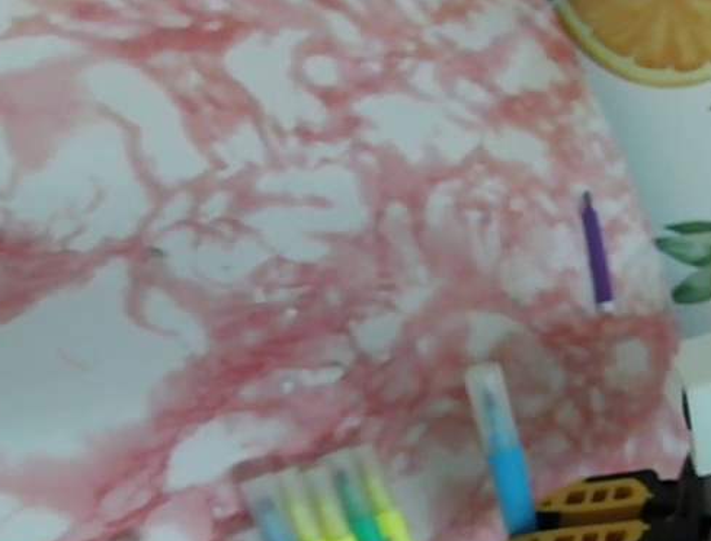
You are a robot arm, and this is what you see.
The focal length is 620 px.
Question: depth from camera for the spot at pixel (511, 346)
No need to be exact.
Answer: Its depth is about 0.41 m.

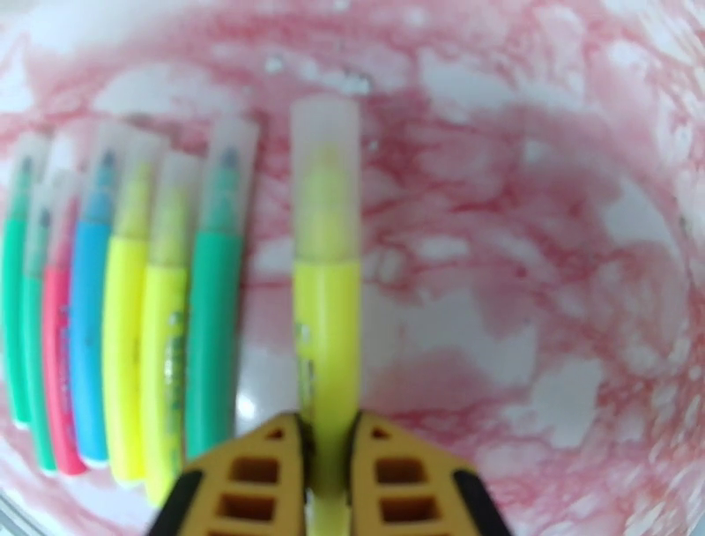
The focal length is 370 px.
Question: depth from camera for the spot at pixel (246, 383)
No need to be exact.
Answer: Its depth is about 0.12 m.

